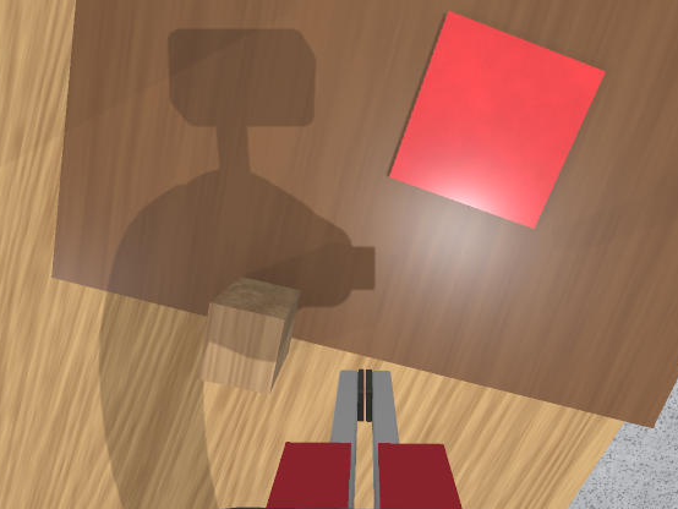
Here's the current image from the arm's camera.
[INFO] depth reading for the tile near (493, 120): 19 centimeters
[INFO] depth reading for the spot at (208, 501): 26 centimeters
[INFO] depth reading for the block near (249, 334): 18 centimeters
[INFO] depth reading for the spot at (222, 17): 19 centimeters
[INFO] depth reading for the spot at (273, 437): 25 centimeters
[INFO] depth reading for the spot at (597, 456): 23 centimeters
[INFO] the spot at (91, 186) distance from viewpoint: 22 centimeters
